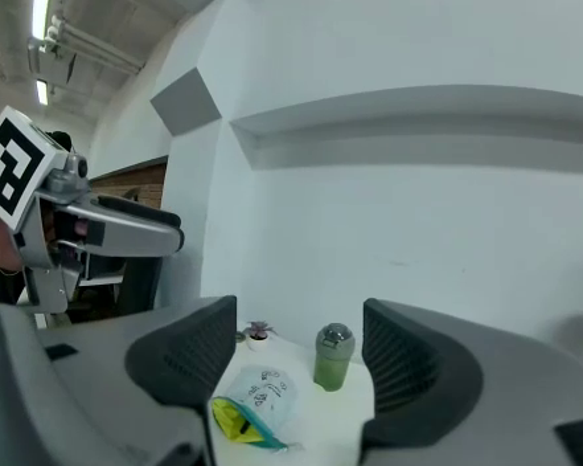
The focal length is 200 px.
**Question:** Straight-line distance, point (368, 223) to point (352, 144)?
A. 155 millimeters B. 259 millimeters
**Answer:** B

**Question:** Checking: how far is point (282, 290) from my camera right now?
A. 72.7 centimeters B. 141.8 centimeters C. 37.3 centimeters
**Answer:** A

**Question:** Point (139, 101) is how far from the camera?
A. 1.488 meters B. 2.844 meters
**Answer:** A

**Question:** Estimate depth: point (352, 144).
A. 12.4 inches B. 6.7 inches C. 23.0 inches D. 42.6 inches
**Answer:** C

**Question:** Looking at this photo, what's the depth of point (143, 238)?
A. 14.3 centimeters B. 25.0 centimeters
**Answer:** A

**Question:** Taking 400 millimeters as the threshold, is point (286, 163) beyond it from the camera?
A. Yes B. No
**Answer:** A

